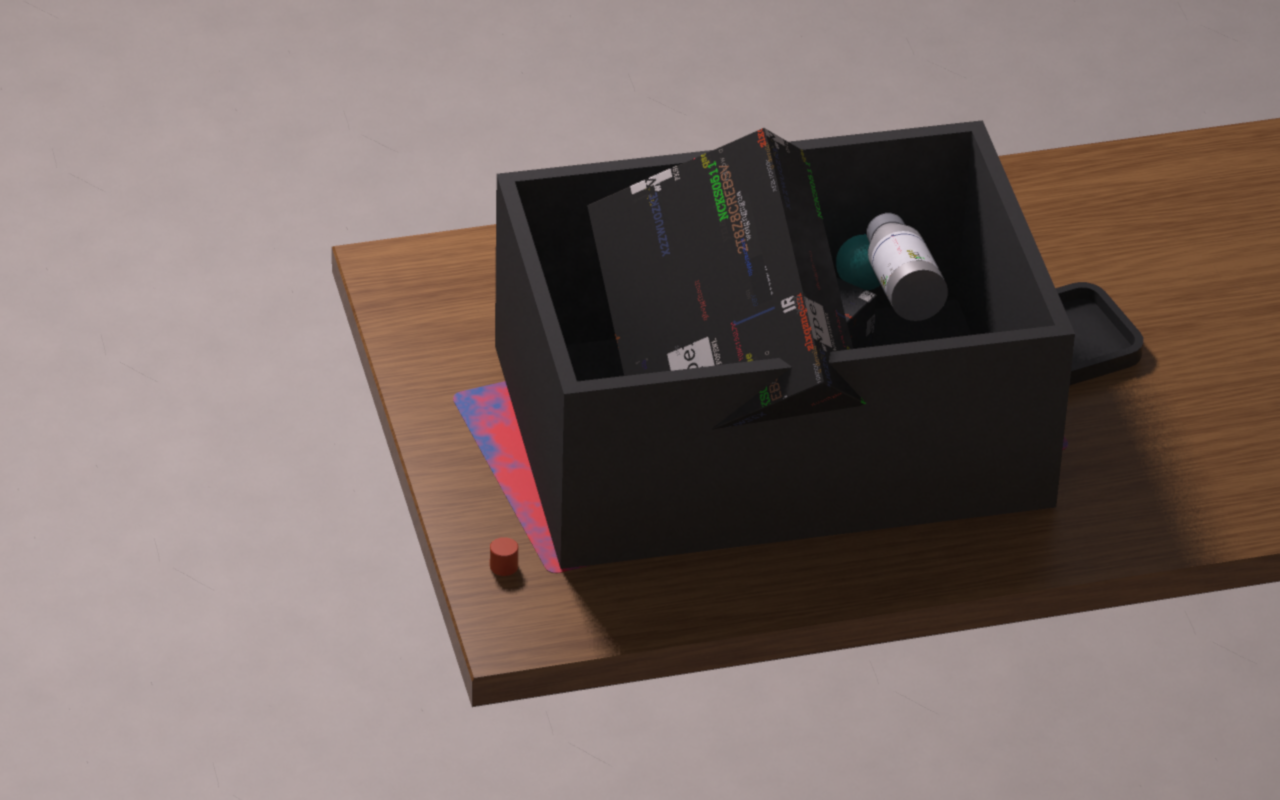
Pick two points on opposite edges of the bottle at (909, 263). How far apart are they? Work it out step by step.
True span ≈ 4.2 cm
Endpoints: (879, 279), (929, 253)
Span in pixels = √((929 − 879)² + (279 − 253)²) = 56 px
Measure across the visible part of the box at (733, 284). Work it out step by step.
True span ≈ 16.8 cm
Endpoints: (611, 313), (832, 262)
Span in pixels = √((832 − 611)² + (313 − 262)²) = 227 px
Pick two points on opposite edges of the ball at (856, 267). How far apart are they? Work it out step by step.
True span ≈ 3.8 cm
Endpoints: (849, 240), (862, 288)
Span in pixels = √((862 − 849)² + (288 − 240)²) = 50 px
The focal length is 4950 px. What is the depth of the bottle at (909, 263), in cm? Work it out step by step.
Distance = focal length × true span ÷ span in pixels = 4950 × 4.2 ÷ 56 = 371.2 cm
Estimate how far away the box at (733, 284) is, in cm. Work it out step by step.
Distance = focal length × true span ÷ span in pixels = 4950 × 16.8 ÷ 227 = 366.3 cm
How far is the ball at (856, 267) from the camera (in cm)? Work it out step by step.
Distance = focal length × true span ÷ span in pixels = 4950 × 3.8 ÷ 50 = 376.2 cm
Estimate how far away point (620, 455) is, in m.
3.596
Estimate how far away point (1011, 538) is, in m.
3.696
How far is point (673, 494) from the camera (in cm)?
363.1
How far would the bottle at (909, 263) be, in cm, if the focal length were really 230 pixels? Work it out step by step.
Distance = focal length × true span ÷ span in pixels = 230 × 4.2 ÷ 56 = 17.2 cm
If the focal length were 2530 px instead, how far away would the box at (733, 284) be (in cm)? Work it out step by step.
Distance = focal length × true span ÷ span in pixels = 2530 × 16.8 ÷ 227 = 187.2 cm
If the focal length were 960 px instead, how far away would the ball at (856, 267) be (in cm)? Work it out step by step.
Distance = focal length × true span ÷ span in pixels = 960 × 3.8 ÷ 50 = 73.0 cm
